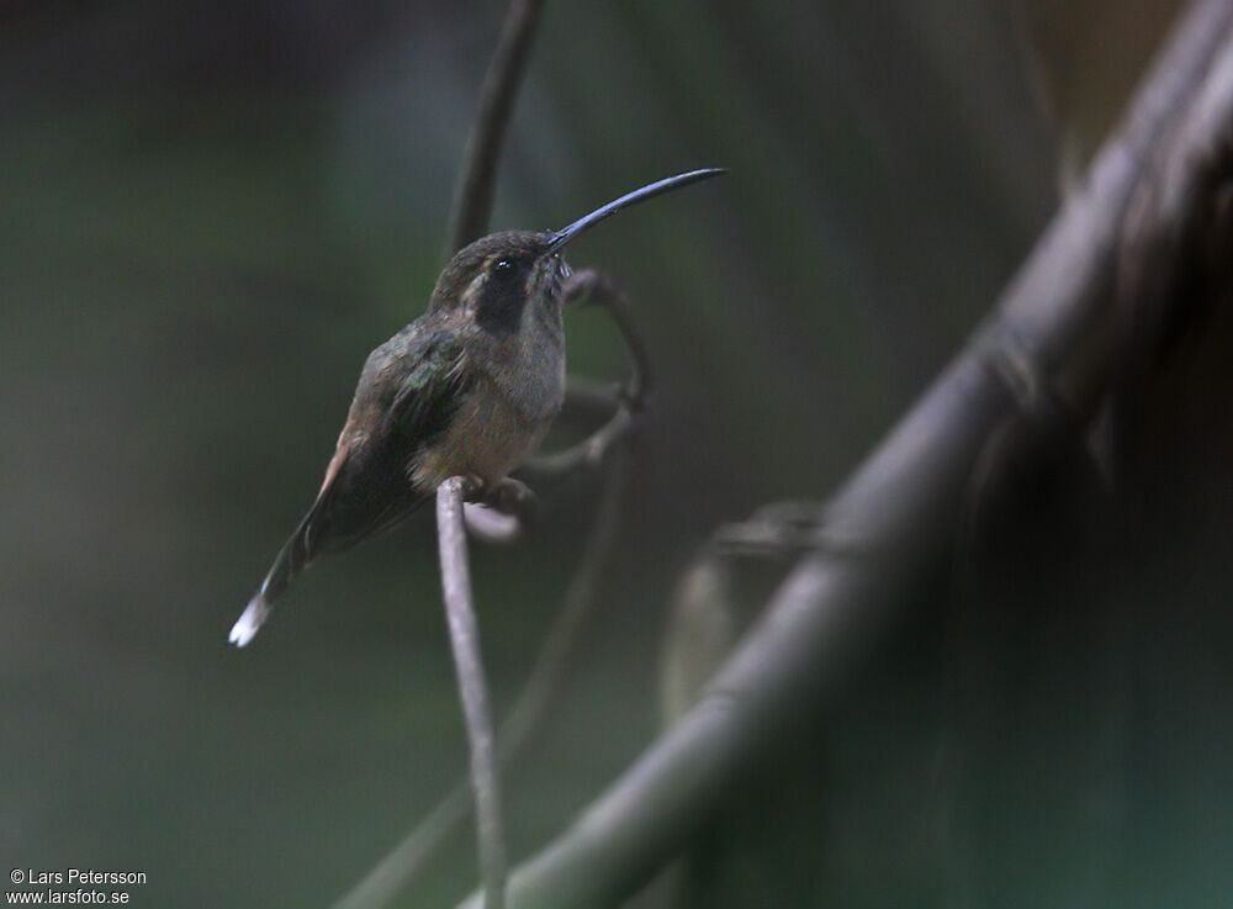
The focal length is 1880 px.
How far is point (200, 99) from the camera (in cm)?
37.3
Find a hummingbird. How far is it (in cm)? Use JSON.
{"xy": [449, 394], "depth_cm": 31.2}
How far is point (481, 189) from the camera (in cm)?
36.4
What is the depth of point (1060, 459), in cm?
43.3
